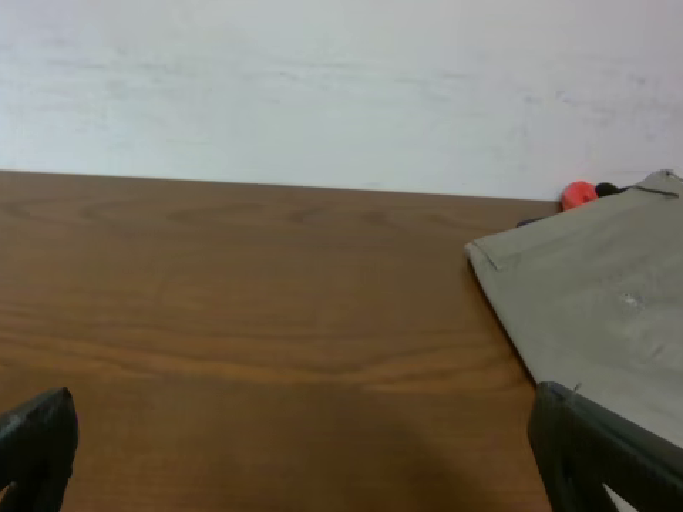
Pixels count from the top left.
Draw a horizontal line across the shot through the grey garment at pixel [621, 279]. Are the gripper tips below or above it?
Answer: below
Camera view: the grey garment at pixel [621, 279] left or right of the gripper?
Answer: right
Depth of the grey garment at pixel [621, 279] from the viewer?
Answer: roughly 390 millimeters
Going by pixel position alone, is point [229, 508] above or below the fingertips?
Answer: below
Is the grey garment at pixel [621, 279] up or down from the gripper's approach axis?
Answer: down
